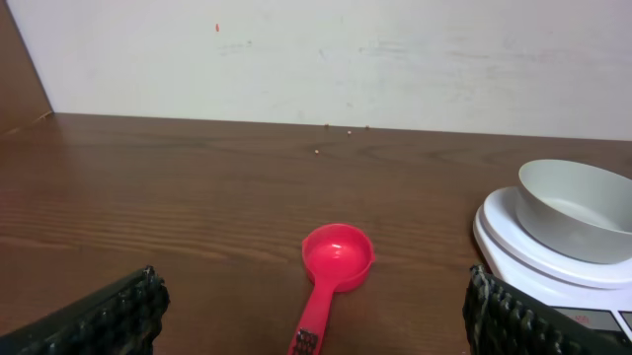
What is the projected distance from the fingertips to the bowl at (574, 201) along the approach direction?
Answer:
0.223 m ahead.
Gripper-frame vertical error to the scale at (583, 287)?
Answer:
Go 0.131 m down.
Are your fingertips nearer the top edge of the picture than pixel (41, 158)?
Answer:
No.
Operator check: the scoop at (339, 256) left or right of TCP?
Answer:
Confirmed: right.
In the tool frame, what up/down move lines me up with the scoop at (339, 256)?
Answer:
Move 0.136 m down.
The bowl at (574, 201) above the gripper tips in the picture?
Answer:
Yes.
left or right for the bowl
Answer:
Right, I think.
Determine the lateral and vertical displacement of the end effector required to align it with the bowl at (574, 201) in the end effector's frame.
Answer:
Go 0.273 m to the right and 0.099 m down.
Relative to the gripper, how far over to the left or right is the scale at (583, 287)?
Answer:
Just about 0.226 m to the right.
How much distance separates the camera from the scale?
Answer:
Somewhere near 0.270 m.
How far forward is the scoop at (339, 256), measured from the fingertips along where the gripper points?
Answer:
That'd be 0.178 m.
